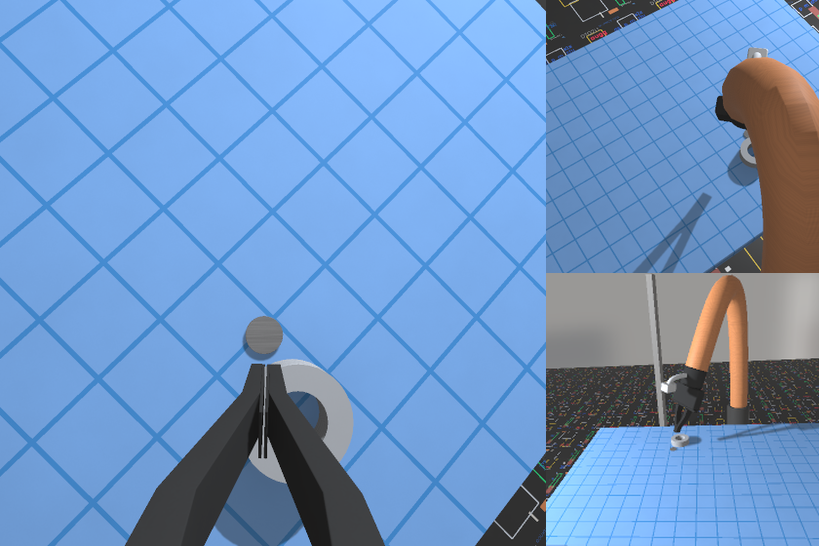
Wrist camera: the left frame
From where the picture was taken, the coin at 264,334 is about 7.8in away.
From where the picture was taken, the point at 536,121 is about 9.2in away.
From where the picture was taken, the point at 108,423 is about 7.4in away.
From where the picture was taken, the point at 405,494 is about 7.9in away.
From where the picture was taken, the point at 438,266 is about 8.5in away.
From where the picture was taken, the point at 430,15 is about 9.2in away.
